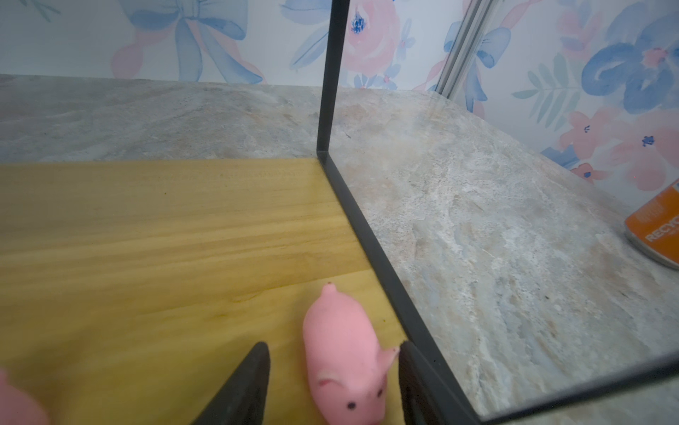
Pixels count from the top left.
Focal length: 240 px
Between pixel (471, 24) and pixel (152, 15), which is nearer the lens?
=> Going with pixel (152, 15).
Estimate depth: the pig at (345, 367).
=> 8.4 centimeters or so.
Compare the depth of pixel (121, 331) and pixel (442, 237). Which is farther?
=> It would be pixel (442, 237).
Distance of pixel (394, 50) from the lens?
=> Roughly 46.1 centimeters.
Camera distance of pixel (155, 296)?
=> Roughly 11.4 centimeters from the viewpoint.
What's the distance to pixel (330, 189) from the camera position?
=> I'd estimate 19.6 centimeters.
